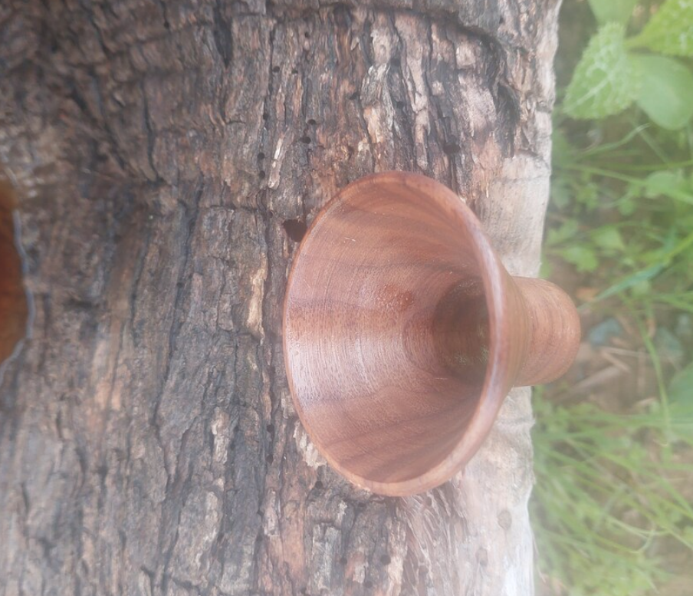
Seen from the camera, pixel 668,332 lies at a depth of 36.5 centimetres.
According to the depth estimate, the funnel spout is 24.2 centimetres from the camera.
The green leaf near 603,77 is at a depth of 30.6 centimetres.
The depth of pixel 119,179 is 29.1 centimetres.
